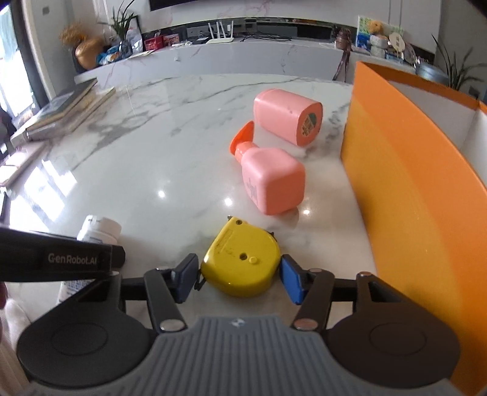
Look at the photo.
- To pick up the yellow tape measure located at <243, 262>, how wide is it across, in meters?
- I'd estimate 0.044 m.
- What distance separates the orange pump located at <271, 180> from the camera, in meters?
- Close to 0.174 m.
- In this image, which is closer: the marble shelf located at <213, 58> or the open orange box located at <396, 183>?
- Should be the open orange box.
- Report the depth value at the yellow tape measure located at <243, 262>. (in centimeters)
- Depth: 13.5 cm.
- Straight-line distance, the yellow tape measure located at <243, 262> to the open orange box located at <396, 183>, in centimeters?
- That's roughly 11.7 cm.
